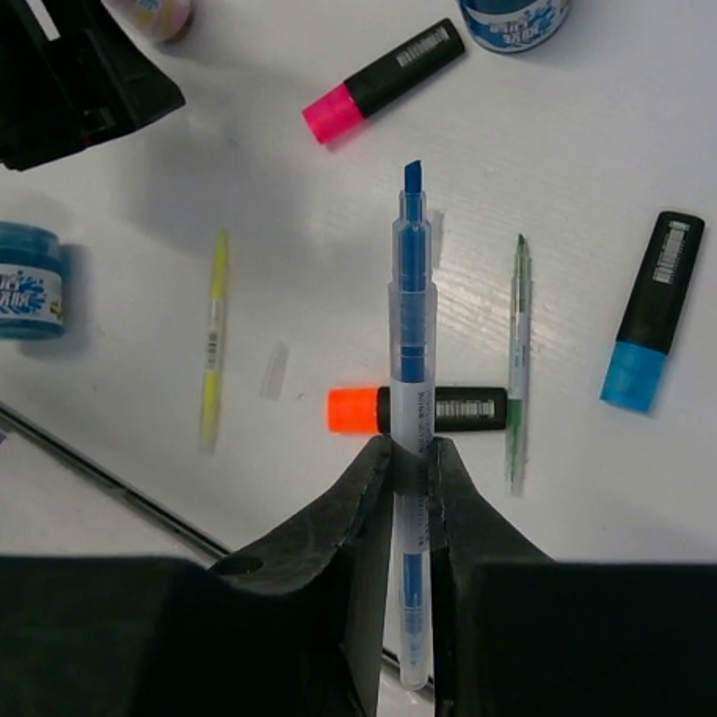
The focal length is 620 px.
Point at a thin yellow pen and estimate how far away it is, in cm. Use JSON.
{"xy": [218, 289], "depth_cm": 40.2}
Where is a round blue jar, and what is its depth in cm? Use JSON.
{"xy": [5, 265], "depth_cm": 39.0}
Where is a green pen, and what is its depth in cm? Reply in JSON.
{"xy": [521, 265], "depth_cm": 34.7}
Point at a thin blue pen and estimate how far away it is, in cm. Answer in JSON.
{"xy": [413, 291], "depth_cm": 12.5}
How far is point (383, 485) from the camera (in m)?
0.110
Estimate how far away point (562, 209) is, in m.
0.344
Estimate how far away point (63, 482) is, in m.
0.424
